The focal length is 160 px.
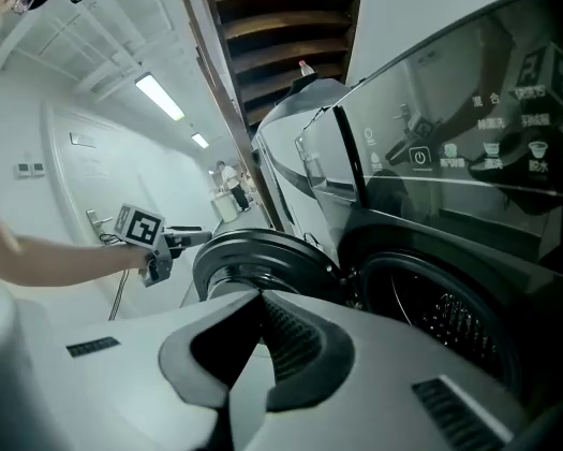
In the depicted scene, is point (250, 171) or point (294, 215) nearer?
point (294, 215)

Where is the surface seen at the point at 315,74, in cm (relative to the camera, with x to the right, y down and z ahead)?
(18.4, -69.3, 58.0)

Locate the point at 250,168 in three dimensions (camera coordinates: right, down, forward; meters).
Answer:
(-0.329, -0.620, 1.661)

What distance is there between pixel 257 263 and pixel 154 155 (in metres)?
2.89

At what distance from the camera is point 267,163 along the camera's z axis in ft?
2.96

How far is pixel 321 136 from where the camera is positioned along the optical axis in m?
0.23

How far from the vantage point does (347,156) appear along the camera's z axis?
0.18 metres

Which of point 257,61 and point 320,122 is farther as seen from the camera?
point 257,61

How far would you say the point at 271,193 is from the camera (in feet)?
3.81

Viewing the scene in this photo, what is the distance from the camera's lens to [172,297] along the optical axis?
5.026 ft

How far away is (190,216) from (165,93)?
201.6cm

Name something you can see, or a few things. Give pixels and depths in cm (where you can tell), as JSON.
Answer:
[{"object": "drum", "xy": [440, 319]}, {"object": "door", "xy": [257, 256], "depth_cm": 39.9}]

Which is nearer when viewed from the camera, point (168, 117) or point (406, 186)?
point (406, 186)

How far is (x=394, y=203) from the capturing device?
0.15 metres

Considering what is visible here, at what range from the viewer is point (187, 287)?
188.9 centimetres

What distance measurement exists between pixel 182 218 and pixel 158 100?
1815mm

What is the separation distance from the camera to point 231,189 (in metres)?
4.41

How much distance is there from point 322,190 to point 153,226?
13.00 inches
